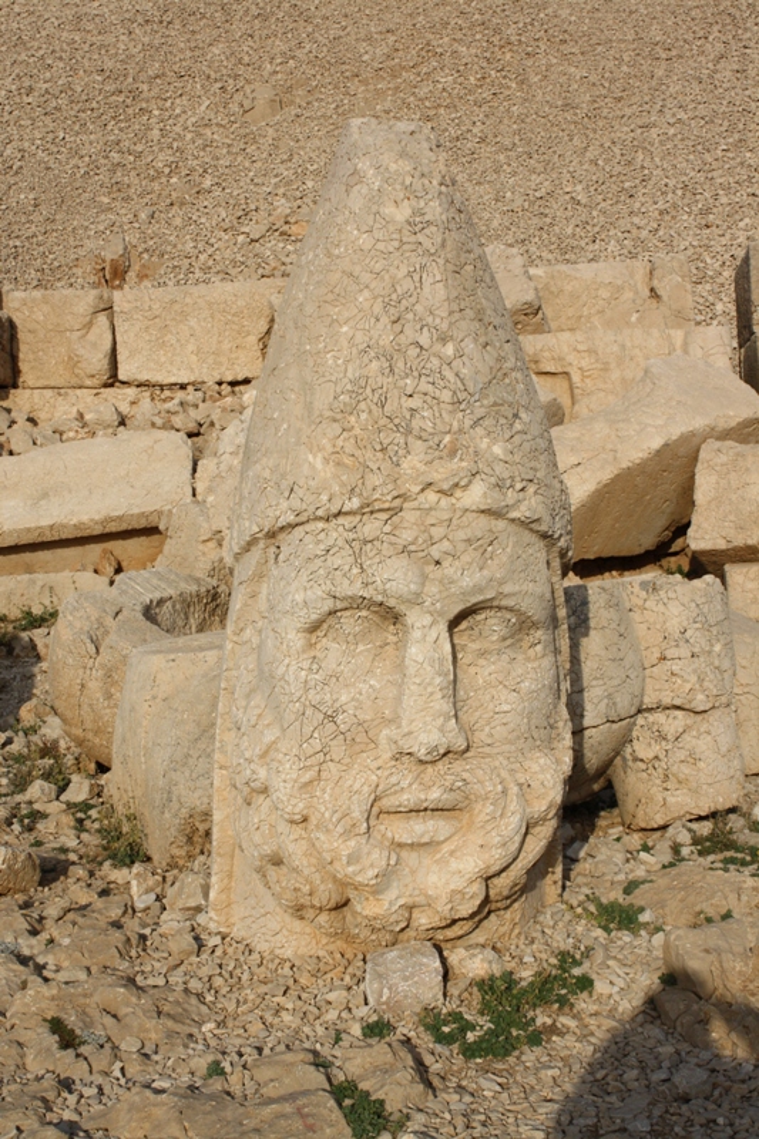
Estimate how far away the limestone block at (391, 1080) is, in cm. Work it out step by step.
Endpoints: (344, 1075), (426, 1075)
Actual size ≈ 17.6 cm
Size in the image = 426 − 344 = 82 px
Focal length ≈ 1270 px
Distance from the camera = focal length × actual size / size in the image = 1270 × 17.6 / 82 = 272.6 cm
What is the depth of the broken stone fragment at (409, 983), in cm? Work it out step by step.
Endpoints: (365, 978), (443, 978)
Actual size ≈ 18.5 cm
Size in the image = 443 − 365 = 78 px
Distance from the camera = focal length × actual size / size in the image = 1270 × 18.5 / 78 = 301.2 cm
